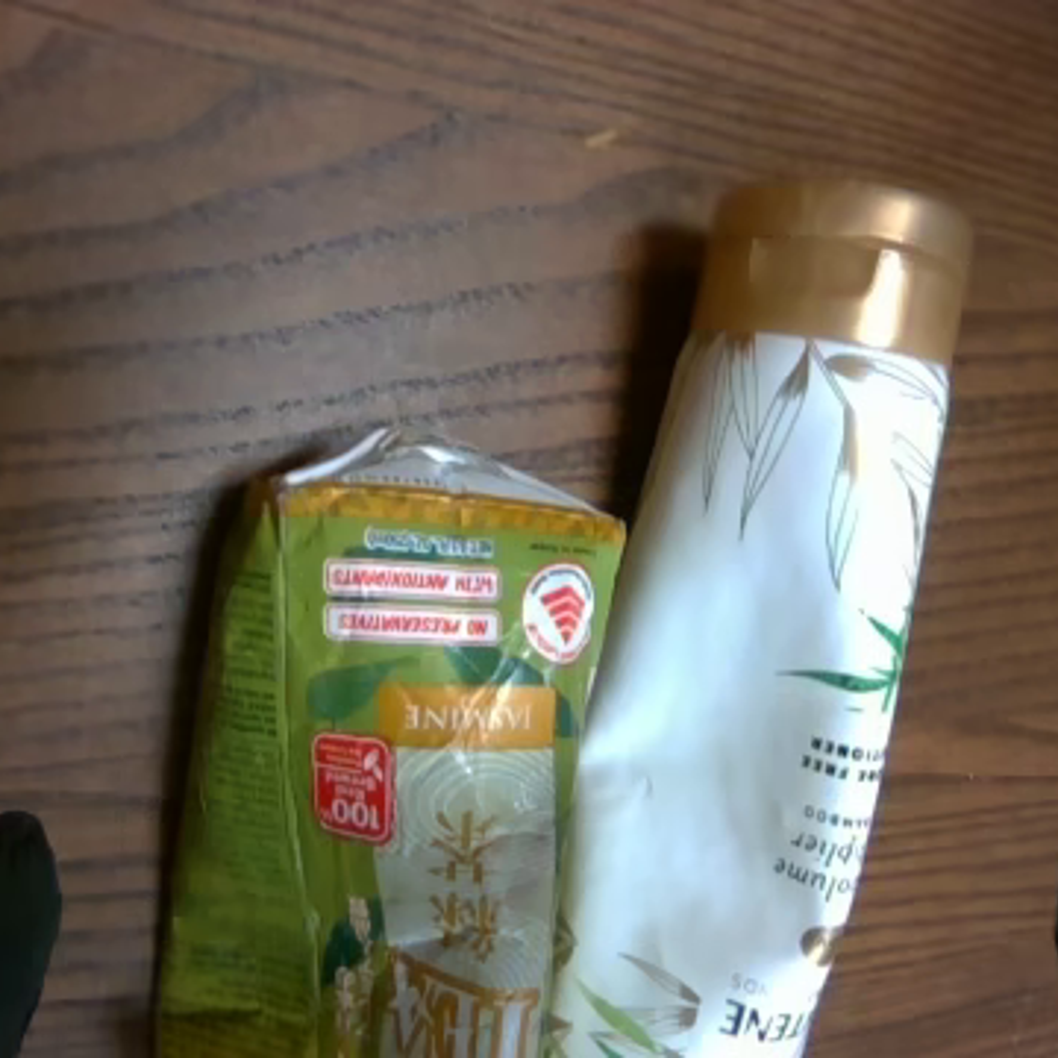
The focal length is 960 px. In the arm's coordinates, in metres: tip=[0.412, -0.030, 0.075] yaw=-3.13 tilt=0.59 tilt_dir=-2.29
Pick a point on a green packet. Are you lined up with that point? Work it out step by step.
Green packet: at (415, 586)
Where the gripper would land: (419, 770)
Offset right in the image ≈ 0.000 m
Offset up in the image ≈ 0.025 m
Image right, in the arm's axes = (cos(yaw), sin(yaw)) = (cos(-3.13), sin(-3.13)) = (-1.000, -0.012)
Image up, in the arm's axes = (-sin(yaw), cos(yaw)) = (0.012, -1.000)
Move = offset right × image right + offset up × image up = 0.000 × (-1.000, -0.012) + 0.025 × (0.012, -1.000) = (0.000, -0.025) m
Goal = tip + move = (0.412, -0.030) + (0.000, -0.025) = (0.412, -0.055) m
Length of the move = √(0.000² + (-0.025)²) = 0.025 m
Lined up (within 0.02 m)? 0.025 ≥ 0.02, so no
